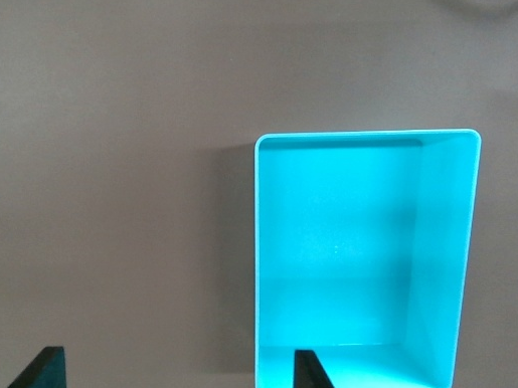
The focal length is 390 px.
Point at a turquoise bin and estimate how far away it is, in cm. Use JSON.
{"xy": [363, 213], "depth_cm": 52.8}
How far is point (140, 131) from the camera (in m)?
0.512
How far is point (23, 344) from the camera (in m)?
0.580
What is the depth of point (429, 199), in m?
0.500
